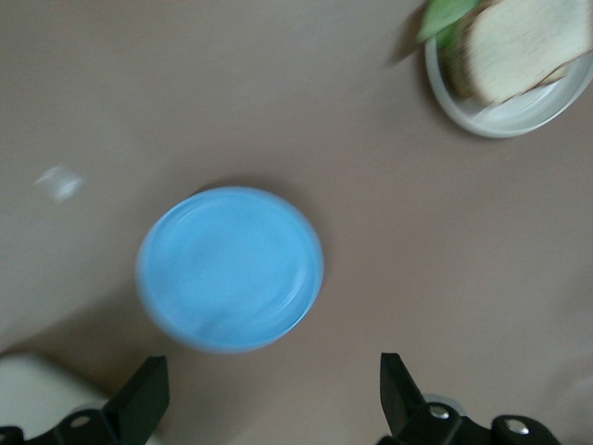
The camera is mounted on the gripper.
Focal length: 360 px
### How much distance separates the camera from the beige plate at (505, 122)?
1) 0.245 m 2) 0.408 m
2)

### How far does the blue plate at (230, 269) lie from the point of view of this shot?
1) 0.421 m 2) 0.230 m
1)

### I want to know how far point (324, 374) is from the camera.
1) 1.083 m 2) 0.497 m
2)

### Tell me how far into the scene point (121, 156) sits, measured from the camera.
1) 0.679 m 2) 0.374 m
2)

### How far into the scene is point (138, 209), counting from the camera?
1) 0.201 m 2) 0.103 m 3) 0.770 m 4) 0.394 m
4)

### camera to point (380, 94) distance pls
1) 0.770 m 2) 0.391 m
2)

